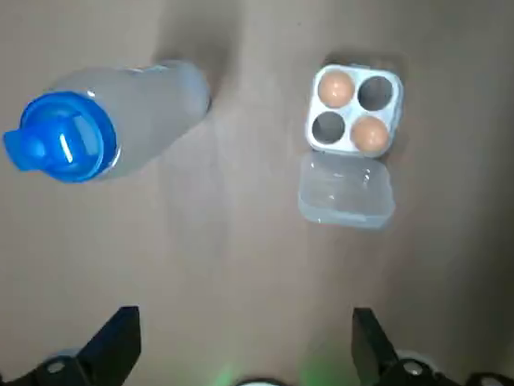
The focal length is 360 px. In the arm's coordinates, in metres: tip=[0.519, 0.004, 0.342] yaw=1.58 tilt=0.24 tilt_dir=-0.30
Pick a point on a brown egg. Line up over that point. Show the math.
Brown egg: at (336, 86)
Spot straight below the gripper: (284, 142)
Gap right in the picture ≈ 0.061 m
Gap up in the picture ≈ 0.074 m
Picture right, in the arm's axes = (cos(yaw), sin(yaw)) = (cos(1.58), sin(1.58)) = (-0.009, 1.000)
Picture up, in the arm's axes = (-sin(yaw), cos(yaw)) = (-1.000, -0.009)
Move = gap right · picture right + gap up · picture up = 0.061 · (-0.009, 1.000) + 0.074 · (-1.000, -0.009) = (-0.075, 0.060) m
New position = tip + move = (0.519, 0.004) + (-0.075, 0.060) = (0.444, 0.064) m
Length of the move = √((-0.075)² + 0.060²) = 0.096 m
Lined up already (within 0.02 m)? 0.096 ≥ 0.02, so no
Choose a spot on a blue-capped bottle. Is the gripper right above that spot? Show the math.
Blue-capped bottle: at (103, 121)
Spot straight below the gripper: (284, 142)
Gap right in the picture ≈ -0.112 m
Gap up in the picture ≈ 0.065 m
Picture right, in the arm's axes = (cos(yaw), sin(yaw)) = (cos(1.58), sin(1.58)) = (-0.009, 1.000)
Picture up, in the arm's axes = (-sin(yaw), cos(yaw)) = (-1.000, -0.009)
Move = gap right · picture right + gap up · picture up = -0.112 · (-0.009, 1.000) + 0.065 · (-1.000, -0.009) = (-0.064, -0.113) m
New position = tip + move = (0.519, 0.004) + (-0.064, -0.113) = (0.455, -0.109) m
Length of the move = √((-0.064)² + (-0.113)²) = 0.130 m
Lined up (within 0.02 m)? 0.130 ≥ 0.02, so no
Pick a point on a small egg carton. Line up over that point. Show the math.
Small egg carton: at (378, 94)
Spot straight below the gripper: (284, 142)
Gap right in the picture ≈ 0.112 m
Gap up in the picture ≈ 0.065 m
Picture right, in the arm's axes = (cos(yaw), sin(yaw)) = (cos(1.58), sin(1.58)) = (-0.009, 1.000)
Picture up, in the arm's axes = (-sin(yaw), cos(yaw)) = (-1.000, -0.009)
Move = gap right · picture right + gap up · picture up = 0.112 · (-0.009, 1.000) + 0.065 · (-1.000, -0.009) = (-0.066, 0.111) m
New position = tip + move = (0.519, 0.004) + (-0.066, 0.111) = (0.453, 0.115) m
Length of the move = √((-0.066)² + 0.111²) = 0.129 m
Lined up already (within 0.02 m)? 0.129 ≥ 0.02, so no
